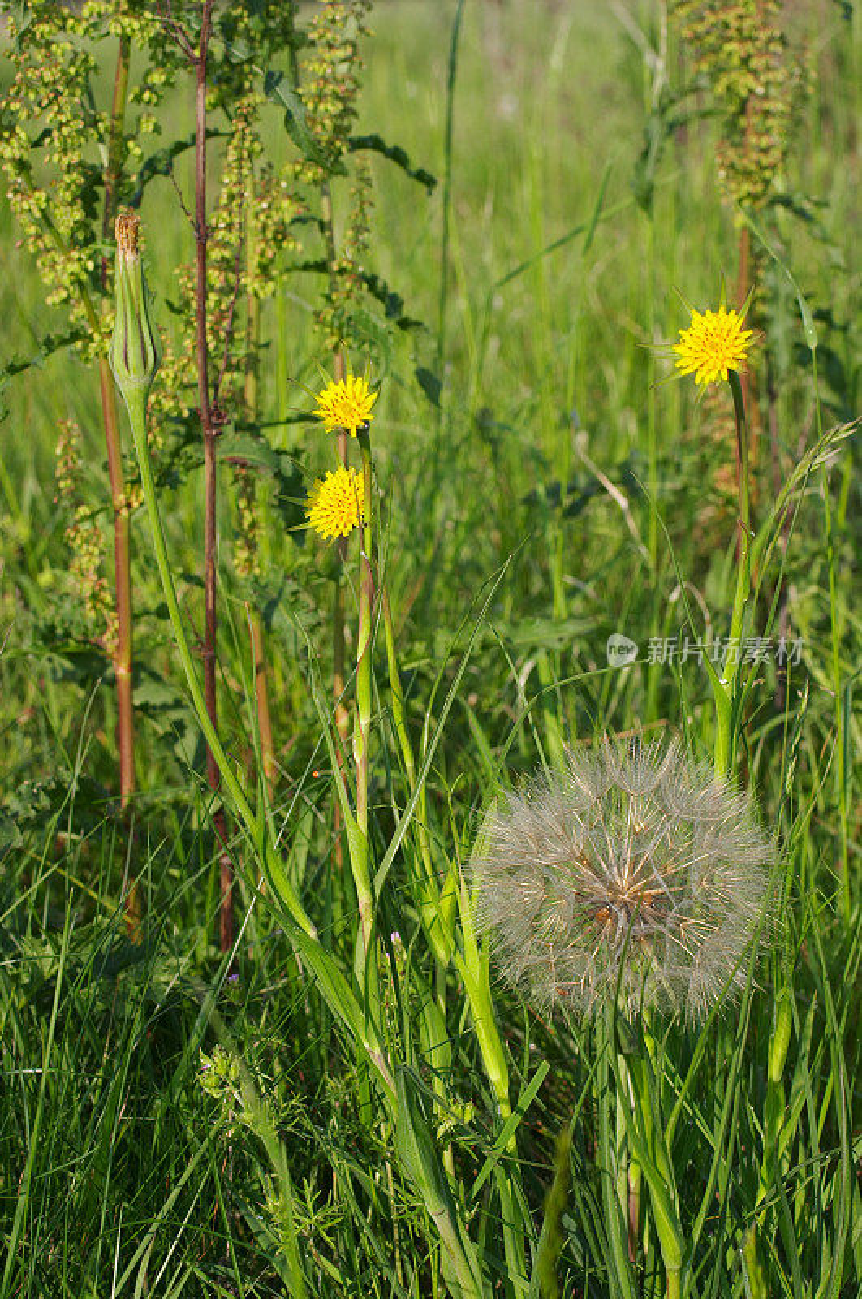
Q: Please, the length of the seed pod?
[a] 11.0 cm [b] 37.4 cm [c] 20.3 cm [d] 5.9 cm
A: d
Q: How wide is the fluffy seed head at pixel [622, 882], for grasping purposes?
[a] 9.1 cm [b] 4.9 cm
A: a
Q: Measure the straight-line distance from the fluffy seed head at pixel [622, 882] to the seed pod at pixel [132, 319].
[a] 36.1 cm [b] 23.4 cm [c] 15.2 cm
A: b
